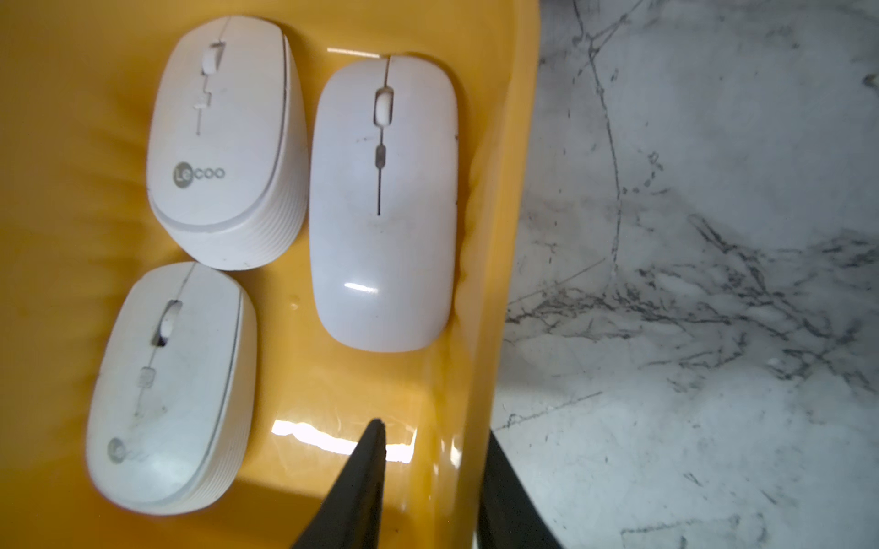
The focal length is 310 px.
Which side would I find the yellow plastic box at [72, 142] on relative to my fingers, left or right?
left
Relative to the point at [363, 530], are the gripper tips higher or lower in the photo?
higher
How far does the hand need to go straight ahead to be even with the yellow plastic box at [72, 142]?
6.4 centimetres
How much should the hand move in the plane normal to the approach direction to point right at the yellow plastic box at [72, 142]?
14.1 centimetres left, then 7.5 centimetres up
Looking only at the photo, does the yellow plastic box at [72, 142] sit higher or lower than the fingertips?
higher
